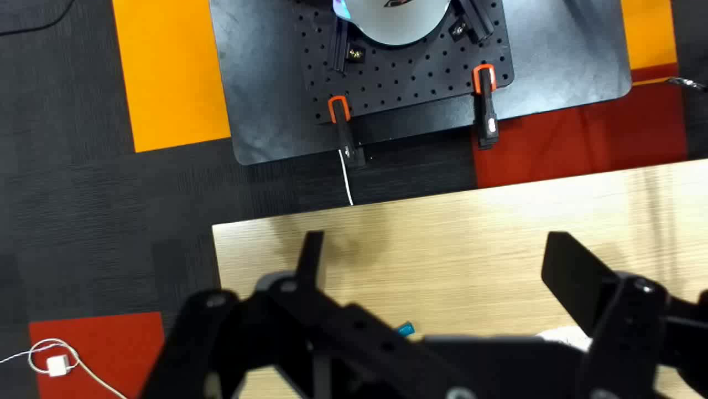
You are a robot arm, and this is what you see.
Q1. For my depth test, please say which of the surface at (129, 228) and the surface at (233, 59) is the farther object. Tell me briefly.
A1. The surface at (129, 228), by depth.

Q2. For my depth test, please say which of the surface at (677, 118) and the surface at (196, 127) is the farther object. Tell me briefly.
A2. The surface at (196, 127), by depth.

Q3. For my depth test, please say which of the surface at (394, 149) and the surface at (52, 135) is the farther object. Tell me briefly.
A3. The surface at (52, 135), by depth.

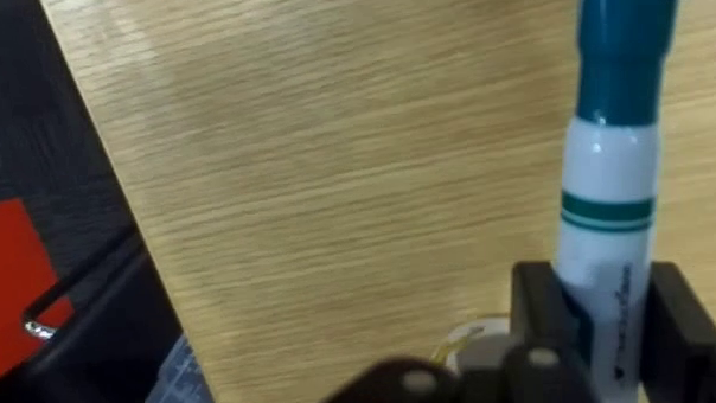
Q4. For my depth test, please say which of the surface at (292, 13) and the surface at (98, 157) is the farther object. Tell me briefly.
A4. The surface at (98, 157), by depth.

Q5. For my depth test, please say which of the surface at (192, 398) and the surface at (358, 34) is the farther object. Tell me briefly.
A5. The surface at (192, 398), by depth.

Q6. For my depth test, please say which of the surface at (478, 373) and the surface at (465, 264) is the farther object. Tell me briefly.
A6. The surface at (465, 264), by depth.

